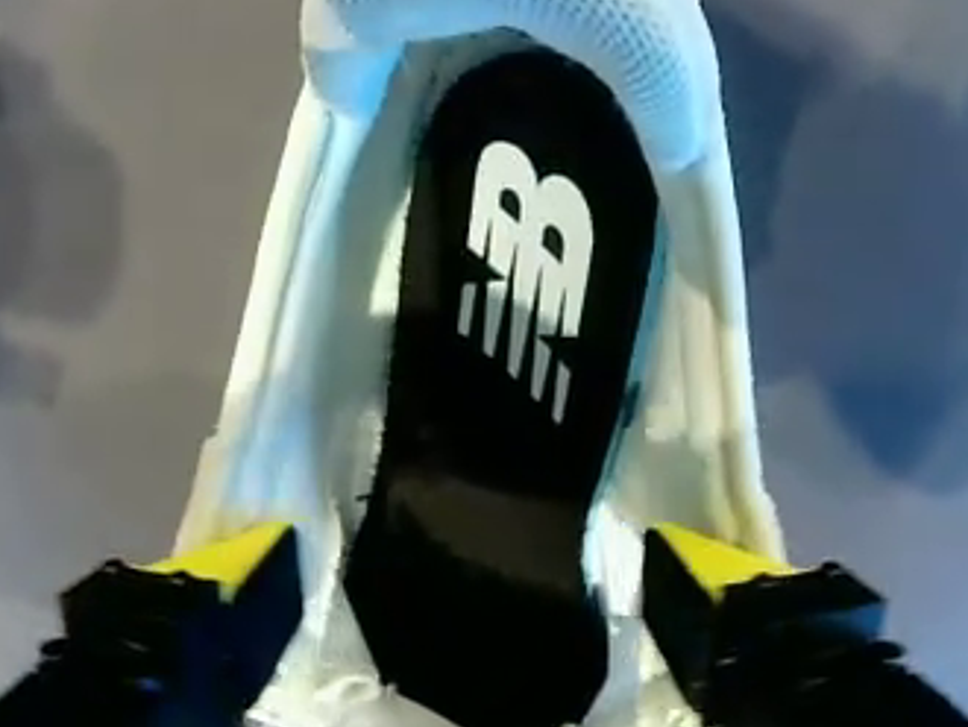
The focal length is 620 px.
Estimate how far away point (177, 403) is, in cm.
19.2
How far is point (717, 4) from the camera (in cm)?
15.2
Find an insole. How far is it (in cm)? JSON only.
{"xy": [529, 244], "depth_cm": 12.9}
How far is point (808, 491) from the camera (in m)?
0.184
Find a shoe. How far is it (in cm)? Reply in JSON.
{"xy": [488, 376], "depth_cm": 14.0}
